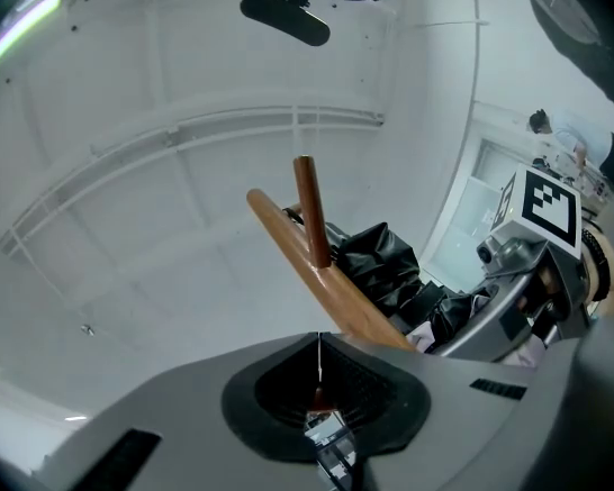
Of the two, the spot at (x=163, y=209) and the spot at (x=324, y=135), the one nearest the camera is the spot at (x=163, y=209).
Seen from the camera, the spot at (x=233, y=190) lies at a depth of 1.96m.
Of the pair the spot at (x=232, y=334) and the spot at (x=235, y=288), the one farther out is the spot at (x=232, y=334).
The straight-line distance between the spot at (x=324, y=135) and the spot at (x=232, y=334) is 4.14m.
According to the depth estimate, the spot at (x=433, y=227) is 2.31m from the camera.
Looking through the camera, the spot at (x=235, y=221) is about 2.20m away.
